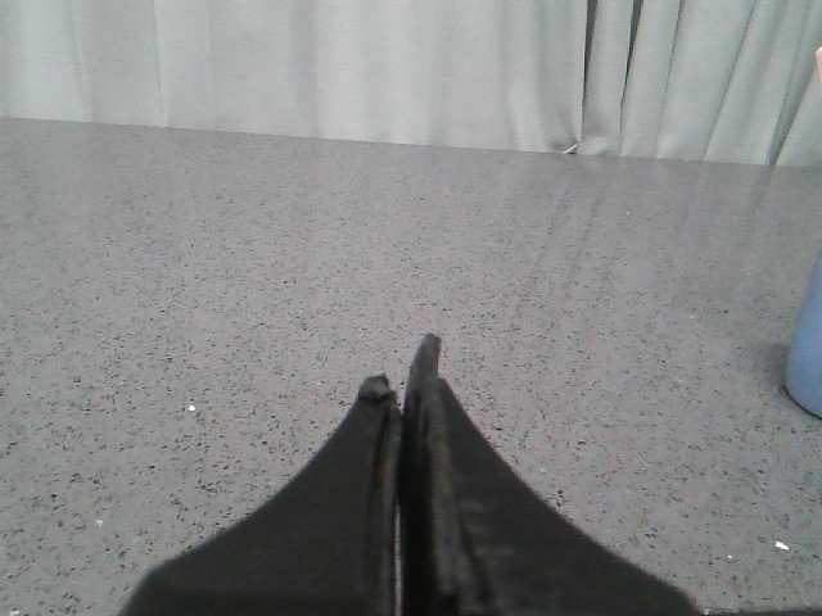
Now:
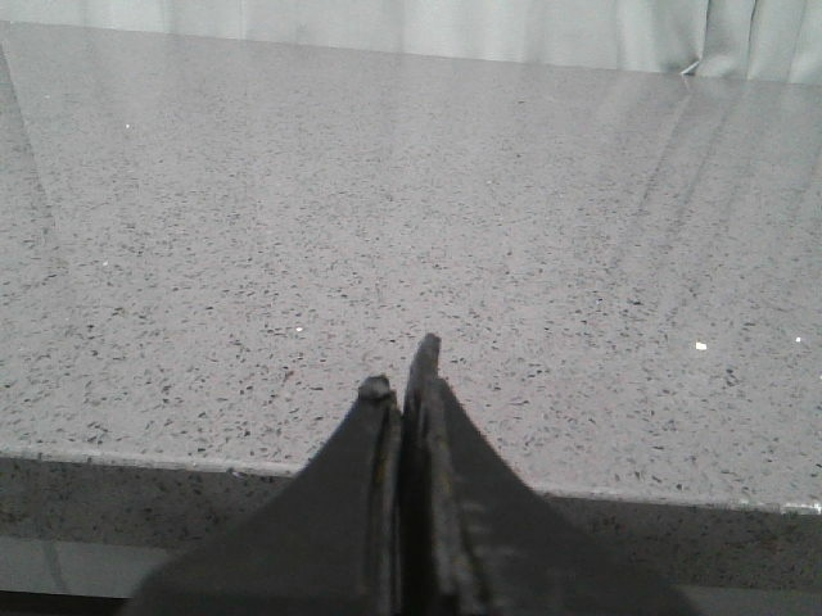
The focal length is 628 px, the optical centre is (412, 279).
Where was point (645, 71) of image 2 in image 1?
[534, 151]
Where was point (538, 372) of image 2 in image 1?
hidden
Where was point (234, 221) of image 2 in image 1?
[169, 367]
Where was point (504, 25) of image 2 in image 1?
[408, 113]
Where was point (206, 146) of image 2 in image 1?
[137, 276]
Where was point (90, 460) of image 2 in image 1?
out of view
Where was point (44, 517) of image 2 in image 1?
out of view
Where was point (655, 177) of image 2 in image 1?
[529, 286]
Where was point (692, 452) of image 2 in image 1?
hidden
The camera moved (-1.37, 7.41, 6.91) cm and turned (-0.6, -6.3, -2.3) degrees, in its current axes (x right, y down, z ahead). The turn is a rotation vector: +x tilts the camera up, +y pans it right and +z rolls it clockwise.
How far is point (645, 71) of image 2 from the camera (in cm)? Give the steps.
Same point in image 1: (534, 151)
Lens distortion: small
Corrected for the turn = (534, 151) rotated by (0.6, 6.3, 2.3) degrees = (613, 147)
Shift in y = 147 − 71 = 76 px
Pixels from centre = 147 − 279 = -132 px
Depth = (focal length × move down − pixels from centre × move ahead) ÷ shift = (628 × 7.41 − (-132) × 6.91) ÷ 76 = (4653.48 − (-912.12)) ÷ 76 = 5565.6 ÷ 76 = 73.2 cm
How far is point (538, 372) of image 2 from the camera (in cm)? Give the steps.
Same point in image 1: hidden, so can't triangulate
Estimated depth ≈ 23.2 cm
